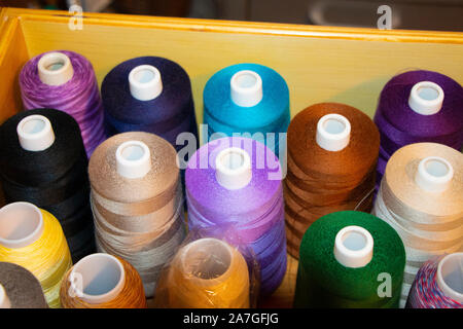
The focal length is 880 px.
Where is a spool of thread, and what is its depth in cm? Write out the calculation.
Location: (138, 202)
Edge pixels: (128, 134), (150, 296)
Size in the image = sqrt((150 - 128)^2 + (296 - 134)^2) = 163 px
True size ≈ 10.9 cm
Depth = focal length * true size / size in the image = 880 * 10.9 / 163 = 58.8 cm
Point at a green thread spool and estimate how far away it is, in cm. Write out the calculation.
Location: (343, 278)
Edge pixels: (297, 273), (404, 256)
Size in the image = sqrt((404 - 297)^2 + (273 - 256)^2) = 108 px
True size ≈ 6.8 cm
Depth = focal length * true size / size in the image = 880 * 6.8 / 108 = 55.4 cm
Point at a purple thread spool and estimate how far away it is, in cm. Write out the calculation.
Location: (241, 198)
Edge pixels: (212, 141), (282, 279)
Size in the image = sqrt((282 - 212)^2 + (279 - 141)^2) = 155 px
True size ≈ 10.2 cm
Depth = focal length * true size / size in the image = 880 * 10.2 / 155 = 57.9 cm
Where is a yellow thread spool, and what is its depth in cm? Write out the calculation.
Location: (206, 278)
Edge pixels: (158, 286), (247, 270)
Size in the image = sqrt((247 - 158)^2 + (286 - 270)^2) = 90 px
True size ≈ 5.4 cm
Depth = focal length * true size / size in the image = 880 * 5.4 / 90 = 52.8 cm
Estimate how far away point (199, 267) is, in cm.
53.5
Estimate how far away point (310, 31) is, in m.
0.665
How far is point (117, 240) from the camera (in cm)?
59.7
